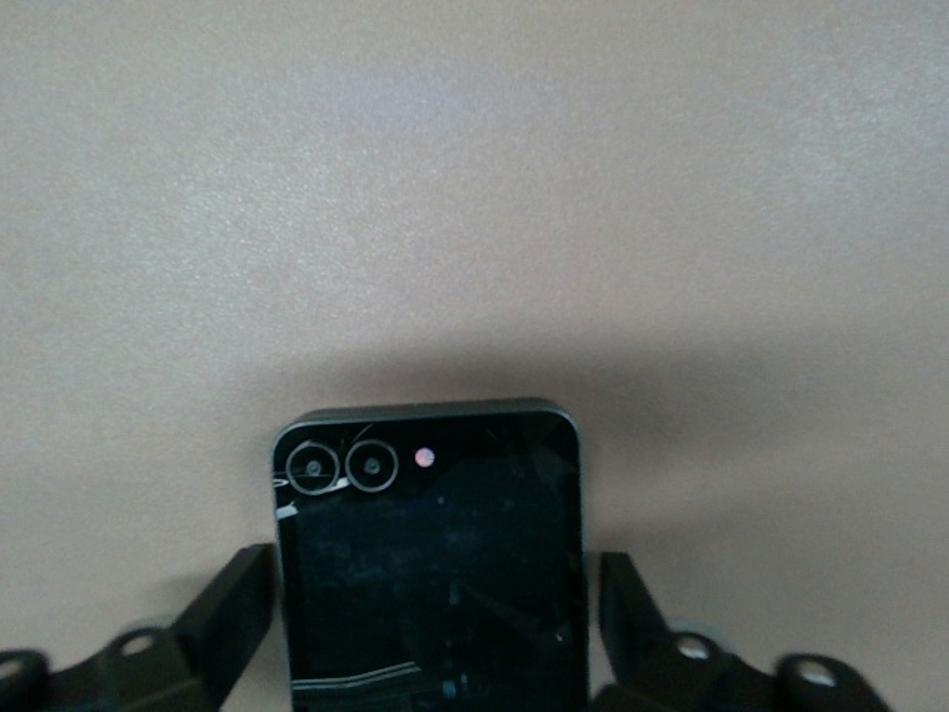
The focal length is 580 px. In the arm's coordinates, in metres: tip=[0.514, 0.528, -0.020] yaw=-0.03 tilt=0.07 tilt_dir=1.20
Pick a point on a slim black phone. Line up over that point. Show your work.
Slim black phone: pixel (430, 533)
Spot straight below the gripper: (440, 567)
Error right in the image ≈ -0.001 m
Error up in the image ≈ 0.022 m
Image right, in the arm's axes = (cos(yaw), sin(yaw)) = (cos(-0.03), sin(-0.03)) = (1.000, -0.030)
Image up, in the arm's axes = (-sin(yaw), cos(yaw)) = (0.030, 1.000)
Move = error right × image right + error up × image up = -0.001 × (1.000, -0.030) + 0.022 × (0.030, 1.000) = (0.000, 0.022) m
New position = tip + move = (0.514, 0.528) + (0.000, 0.022) = (0.514, 0.550) m
Distance to move = √(0.000² + 0.022²) = 0.022 m
Lined up to begin with (within 0.02 m)? 0.022 ≥ 0.02, so no
